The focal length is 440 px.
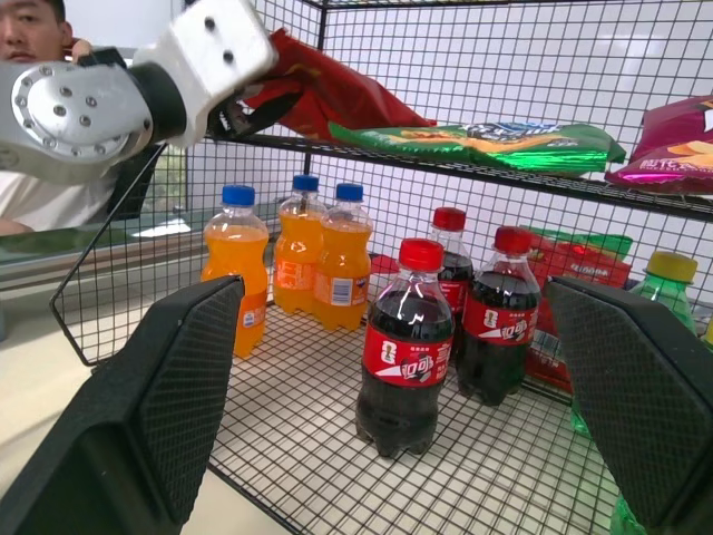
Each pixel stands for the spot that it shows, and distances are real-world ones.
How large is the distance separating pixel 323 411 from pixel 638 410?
12.92 inches

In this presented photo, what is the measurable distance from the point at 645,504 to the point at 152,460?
7.6 cm

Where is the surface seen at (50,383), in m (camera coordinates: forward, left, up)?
(0.363, 0.250, -0.101)

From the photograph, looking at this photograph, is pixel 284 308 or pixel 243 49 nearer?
pixel 243 49

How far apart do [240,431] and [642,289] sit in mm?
332

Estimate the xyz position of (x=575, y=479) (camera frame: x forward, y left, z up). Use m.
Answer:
(0.333, -0.173, -0.167)

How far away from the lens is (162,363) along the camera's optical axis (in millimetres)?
63

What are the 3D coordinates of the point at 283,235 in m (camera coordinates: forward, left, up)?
(0.509, 0.077, 0.032)

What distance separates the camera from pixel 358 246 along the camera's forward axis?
485mm

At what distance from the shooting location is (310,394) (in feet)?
1.288

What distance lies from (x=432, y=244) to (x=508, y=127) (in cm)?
12.4

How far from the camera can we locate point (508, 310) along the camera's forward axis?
37.1 cm

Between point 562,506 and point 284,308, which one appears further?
point 284,308

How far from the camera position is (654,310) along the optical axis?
7.4cm

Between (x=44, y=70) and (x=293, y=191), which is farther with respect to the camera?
(x=293, y=191)

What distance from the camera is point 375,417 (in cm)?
32.4

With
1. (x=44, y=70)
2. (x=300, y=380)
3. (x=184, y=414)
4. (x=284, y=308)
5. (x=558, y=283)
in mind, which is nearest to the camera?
(x=184, y=414)

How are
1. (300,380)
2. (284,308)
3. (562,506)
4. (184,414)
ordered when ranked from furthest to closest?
(284,308) > (300,380) > (562,506) > (184,414)

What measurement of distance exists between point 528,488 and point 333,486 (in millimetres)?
145

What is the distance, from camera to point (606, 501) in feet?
1.043

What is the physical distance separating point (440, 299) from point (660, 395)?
25.2 cm

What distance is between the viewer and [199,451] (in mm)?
75

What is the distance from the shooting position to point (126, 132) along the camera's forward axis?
233mm
